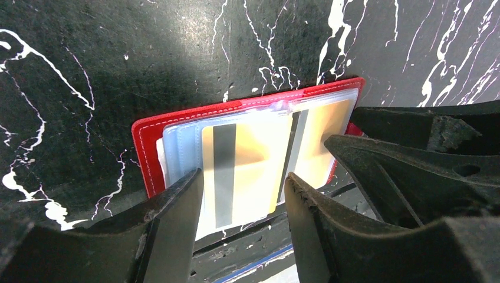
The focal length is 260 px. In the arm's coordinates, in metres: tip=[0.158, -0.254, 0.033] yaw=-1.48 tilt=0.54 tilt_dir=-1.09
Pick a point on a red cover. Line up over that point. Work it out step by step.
Red cover: at (148, 127)
Where the gripper would land: (230, 160)
Error right in the picture ≈ -0.041 m
Error up in the picture ≈ 0.036 m
Picture right, in the arm's axes = (cos(yaw), sin(yaw)) = (cos(-1.48), sin(-1.48)) = (0.091, -0.996)
Picture up, in the arm's axes = (-sin(yaw), cos(yaw)) = (0.996, 0.091)
Move = error right * picture right + error up * picture up = -0.041 * (0.091, -0.996) + 0.036 * (0.996, 0.091) = (0.032, 0.044) m
Target = tip + move = (0.158, -0.254) + (0.032, 0.044) = (0.190, -0.210) m
Distance to move = sqrt(0.032^2 + 0.044^2) = 0.054 m
Lined up already (within 0.02 m)? 0.054 >= 0.02, so no
